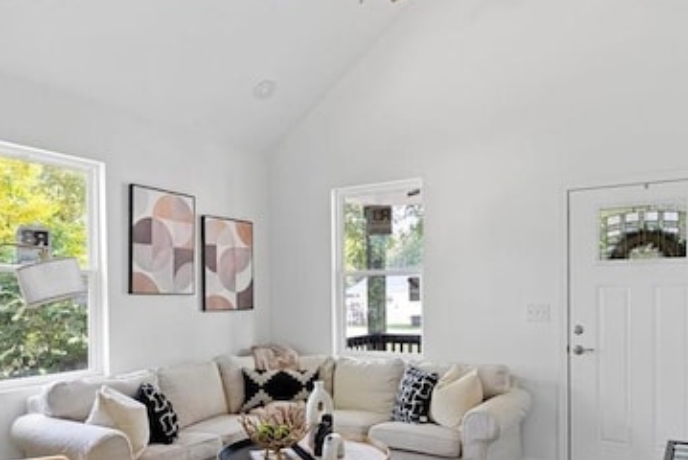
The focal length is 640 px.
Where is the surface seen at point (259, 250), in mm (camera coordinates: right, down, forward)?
(-757, 195, 5708)

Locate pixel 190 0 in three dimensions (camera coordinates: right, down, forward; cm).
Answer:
(-94, -138, 406)

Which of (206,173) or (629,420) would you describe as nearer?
(629,420)

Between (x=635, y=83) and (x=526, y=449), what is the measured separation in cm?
258

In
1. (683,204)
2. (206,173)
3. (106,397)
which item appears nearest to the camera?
(106,397)

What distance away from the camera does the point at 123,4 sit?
3817mm

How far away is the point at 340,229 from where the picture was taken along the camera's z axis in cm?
552

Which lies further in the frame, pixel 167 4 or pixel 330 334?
pixel 330 334

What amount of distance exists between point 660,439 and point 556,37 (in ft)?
9.13

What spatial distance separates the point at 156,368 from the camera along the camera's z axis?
14.7 feet

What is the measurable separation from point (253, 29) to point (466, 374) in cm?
277

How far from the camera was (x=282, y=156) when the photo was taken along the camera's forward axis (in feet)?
19.1

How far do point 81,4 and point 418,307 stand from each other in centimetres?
311

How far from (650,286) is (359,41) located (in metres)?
2.84

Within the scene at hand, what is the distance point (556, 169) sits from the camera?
4496mm

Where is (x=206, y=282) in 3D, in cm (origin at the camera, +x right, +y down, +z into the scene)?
(-111, 43, 507)

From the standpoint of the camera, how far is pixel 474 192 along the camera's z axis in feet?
15.7

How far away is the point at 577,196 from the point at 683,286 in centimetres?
89

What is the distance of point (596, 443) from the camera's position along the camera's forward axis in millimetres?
4187

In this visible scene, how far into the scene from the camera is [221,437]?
149 inches

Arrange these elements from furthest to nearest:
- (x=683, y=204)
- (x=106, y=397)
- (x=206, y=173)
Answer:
(x=206, y=173) > (x=683, y=204) > (x=106, y=397)

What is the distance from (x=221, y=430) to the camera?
3.97m
